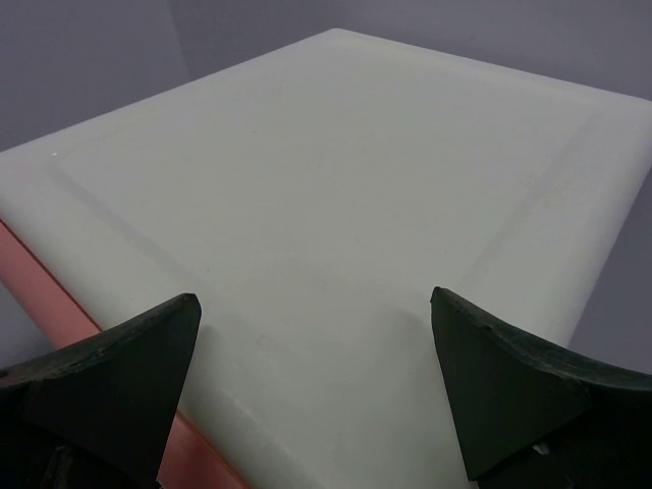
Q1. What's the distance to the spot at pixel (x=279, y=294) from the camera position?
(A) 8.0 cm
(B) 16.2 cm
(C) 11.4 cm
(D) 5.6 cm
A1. B

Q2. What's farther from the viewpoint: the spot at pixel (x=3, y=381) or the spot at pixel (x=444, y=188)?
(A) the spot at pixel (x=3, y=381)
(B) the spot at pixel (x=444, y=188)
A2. B

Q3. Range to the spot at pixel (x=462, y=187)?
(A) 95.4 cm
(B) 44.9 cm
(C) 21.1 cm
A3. C

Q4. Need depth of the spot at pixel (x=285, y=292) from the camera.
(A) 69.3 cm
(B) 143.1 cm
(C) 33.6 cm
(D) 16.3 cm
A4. D

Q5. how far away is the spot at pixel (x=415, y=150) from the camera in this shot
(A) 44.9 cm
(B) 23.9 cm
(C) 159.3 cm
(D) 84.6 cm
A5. B

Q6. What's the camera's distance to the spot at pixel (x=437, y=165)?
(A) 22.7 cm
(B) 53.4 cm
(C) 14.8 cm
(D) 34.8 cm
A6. A

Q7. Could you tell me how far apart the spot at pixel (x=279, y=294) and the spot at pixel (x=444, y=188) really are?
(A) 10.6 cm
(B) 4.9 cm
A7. A

